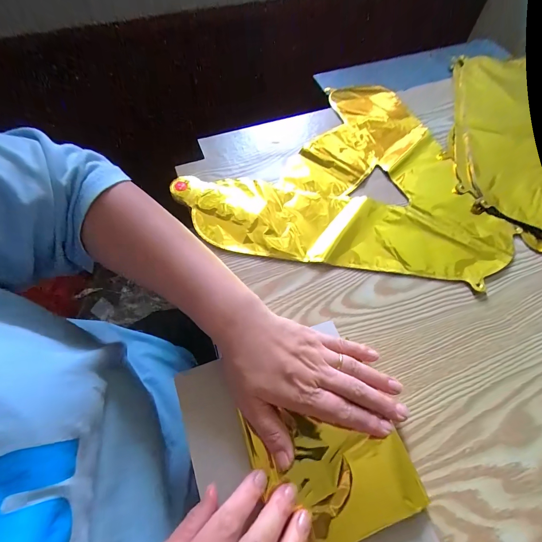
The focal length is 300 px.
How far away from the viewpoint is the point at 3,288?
21.2 centimetres

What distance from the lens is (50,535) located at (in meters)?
0.153

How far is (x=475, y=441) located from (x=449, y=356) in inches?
2.87

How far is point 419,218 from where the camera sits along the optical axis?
37.5 centimetres

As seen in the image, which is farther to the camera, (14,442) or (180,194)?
(180,194)

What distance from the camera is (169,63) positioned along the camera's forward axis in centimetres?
18.7

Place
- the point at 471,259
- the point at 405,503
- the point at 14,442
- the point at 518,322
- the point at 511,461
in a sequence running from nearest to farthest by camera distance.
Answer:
the point at 14,442, the point at 405,503, the point at 511,461, the point at 518,322, the point at 471,259

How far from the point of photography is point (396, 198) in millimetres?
386

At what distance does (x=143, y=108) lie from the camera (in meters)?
0.272

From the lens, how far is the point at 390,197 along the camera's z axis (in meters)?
0.385

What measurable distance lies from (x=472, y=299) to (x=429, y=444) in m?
0.160

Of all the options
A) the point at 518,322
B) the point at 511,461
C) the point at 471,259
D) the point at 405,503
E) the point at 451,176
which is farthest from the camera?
the point at 451,176

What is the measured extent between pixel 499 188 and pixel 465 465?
13.47 inches

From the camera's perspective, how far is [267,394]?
0.236m

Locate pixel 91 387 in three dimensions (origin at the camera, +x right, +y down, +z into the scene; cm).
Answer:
(-13.0, 8.4, 21.4)

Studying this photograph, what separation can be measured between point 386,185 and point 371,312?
185 mm

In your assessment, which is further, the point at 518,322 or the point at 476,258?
the point at 476,258

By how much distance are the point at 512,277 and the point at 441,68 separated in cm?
52.4

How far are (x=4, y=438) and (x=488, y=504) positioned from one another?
0.337 meters

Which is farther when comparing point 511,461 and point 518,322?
point 518,322

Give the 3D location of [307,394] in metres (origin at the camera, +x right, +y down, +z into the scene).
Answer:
(0.029, 0.099, 0.237)

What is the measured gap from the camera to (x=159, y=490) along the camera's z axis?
0.958 ft

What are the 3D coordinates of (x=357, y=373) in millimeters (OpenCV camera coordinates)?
(76, 89, 258)
